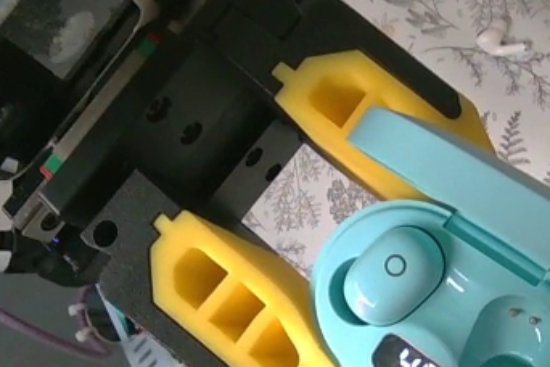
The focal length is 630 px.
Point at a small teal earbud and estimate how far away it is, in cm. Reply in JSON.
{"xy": [398, 271], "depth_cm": 11.9}
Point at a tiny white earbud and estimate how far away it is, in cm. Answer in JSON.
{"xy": [491, 44], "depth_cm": 40.3}
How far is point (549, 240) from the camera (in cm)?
8.4
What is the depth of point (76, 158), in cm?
13.9
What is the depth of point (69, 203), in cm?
13.8
